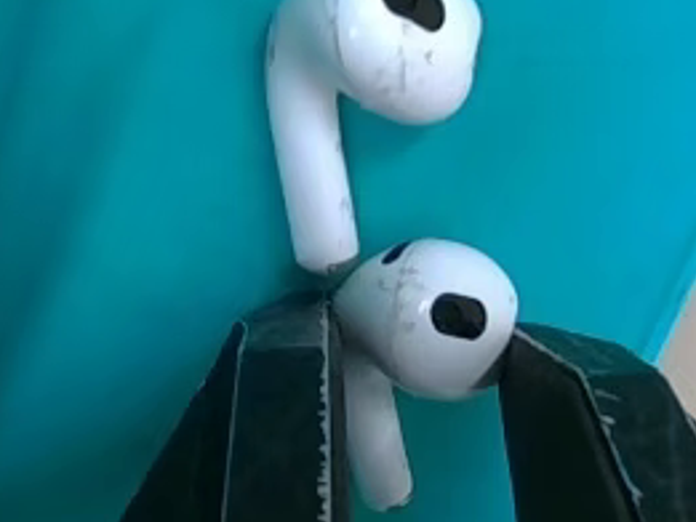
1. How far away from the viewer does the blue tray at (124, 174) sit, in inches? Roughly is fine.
4 in
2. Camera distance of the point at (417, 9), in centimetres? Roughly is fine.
9 cm
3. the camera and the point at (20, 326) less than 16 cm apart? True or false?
true
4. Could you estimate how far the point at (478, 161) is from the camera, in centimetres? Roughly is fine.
10 cm
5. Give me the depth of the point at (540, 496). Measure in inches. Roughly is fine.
3 in
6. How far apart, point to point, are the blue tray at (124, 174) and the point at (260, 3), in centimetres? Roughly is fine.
2 cm
